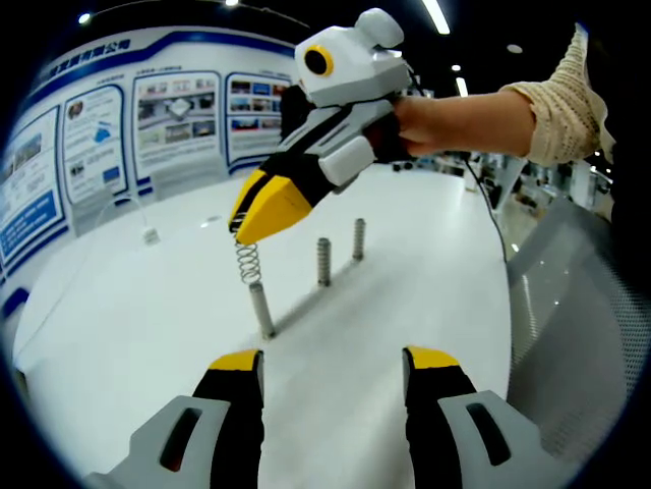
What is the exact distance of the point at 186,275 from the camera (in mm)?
260

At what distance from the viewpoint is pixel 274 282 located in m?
0.254

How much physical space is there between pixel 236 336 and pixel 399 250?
262mm

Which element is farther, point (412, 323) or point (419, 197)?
point (419, 197)

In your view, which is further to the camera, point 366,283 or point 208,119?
point 208,119

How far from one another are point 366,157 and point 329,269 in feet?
0.479

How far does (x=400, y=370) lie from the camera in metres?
0.148

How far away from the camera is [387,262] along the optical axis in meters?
0.296

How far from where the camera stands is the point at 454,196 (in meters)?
0.722

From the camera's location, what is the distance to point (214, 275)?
26.4 centimetres

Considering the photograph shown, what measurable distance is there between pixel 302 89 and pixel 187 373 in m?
1.785

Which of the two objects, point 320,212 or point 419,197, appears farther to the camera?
point 419,197

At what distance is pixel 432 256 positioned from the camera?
31.1 centimetres

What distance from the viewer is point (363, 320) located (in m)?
0.201

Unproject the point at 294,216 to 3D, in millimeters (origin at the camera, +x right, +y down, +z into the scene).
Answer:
(-20, -19, 122)

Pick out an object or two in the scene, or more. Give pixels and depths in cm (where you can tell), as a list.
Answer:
- bare pin [261, 310]: 16.4 cm
- spring [247, 263]

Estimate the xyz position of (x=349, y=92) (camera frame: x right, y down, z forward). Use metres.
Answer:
(0.015, -0.111, 0.123)

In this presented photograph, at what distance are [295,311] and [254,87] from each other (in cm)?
262.9
